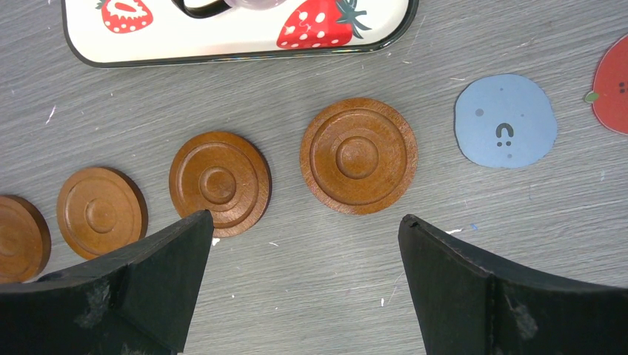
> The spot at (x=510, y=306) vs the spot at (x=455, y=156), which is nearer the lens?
The spot at (x=510, y=306) and the spot at (x=455, y=156) differ in depth, and the closer of them is the spot at (x=510, y=306).
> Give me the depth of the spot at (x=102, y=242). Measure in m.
The spot at (x=102, y=242) appears at a camera distance of 0.359 meters.
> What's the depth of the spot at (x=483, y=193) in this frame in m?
The camera is separated from the spot at (x=483, y=193) by 0.295 meters.
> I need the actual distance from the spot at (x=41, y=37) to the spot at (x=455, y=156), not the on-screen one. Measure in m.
A string stretched from the spot at (x=41, y=37) to the spot at (x=455, y=156) would measure 0.461 meters.
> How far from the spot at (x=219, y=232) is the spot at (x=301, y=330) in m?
Taking depth into account, the spot at (x=301, y=330) and the spot at (x=219, y=232) are 0.136 meters apart.
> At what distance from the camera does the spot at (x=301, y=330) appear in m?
Along the camera's viewing axis, the spot at (x=301, y=330) is 0.339 meters out.
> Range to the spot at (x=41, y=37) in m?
The spot at (x=41, y=37) is at a depth of 0.355 meters.
